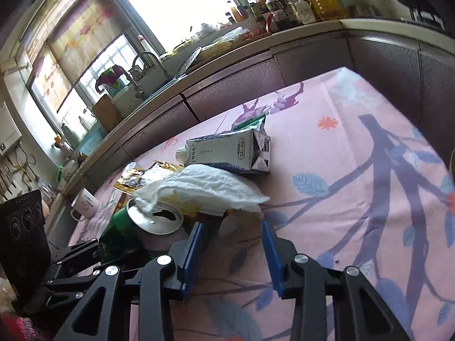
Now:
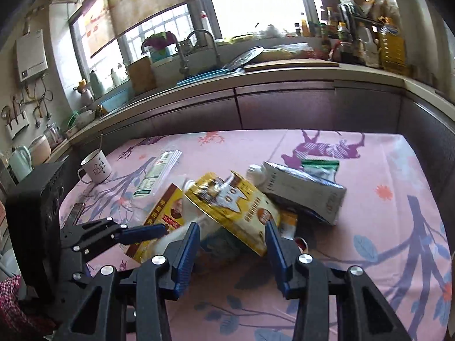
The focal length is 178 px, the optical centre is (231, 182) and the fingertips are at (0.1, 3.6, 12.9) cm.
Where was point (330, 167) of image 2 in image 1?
[257, 122]
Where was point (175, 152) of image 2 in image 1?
[133, 164]
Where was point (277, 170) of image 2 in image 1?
[194, 142]
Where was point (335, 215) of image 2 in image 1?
[255, 160]
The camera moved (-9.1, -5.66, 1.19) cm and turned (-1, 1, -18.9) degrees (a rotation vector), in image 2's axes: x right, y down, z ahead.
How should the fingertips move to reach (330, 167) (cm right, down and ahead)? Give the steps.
Match in image 1: (257, 122)
Lens distortion: too large to triangulate
Estimated depth ≈ 24.7 cm
Right of the camera ≈ 15.4 cm
Down from the camera ≈ -2.4 cm
Offset = (right, down, depth) - fingertips = (15.4, -2.4, 24.7) - (0.1, 3.6, 12.9) = (15.3, -6.0, 11.8) cm
Would the fingertips close on that exact spot? no
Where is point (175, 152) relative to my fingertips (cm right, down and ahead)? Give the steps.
Match in image 1: (133, 164)
Lens distortion: too large to triangulate
Estimated depth ≈ 32.4 cm
Right of the camera ≈ -10.6 cm
Down from the camera ≈ -5.6 cm
Offset = (right, down, depth) - fingertips = (-10.6, -5.6, 32.4) - (0.1, 3.6, 12.9) = (-10.7, -9.2, 19.5) cm
Would the fingertips close on that exact spot? no
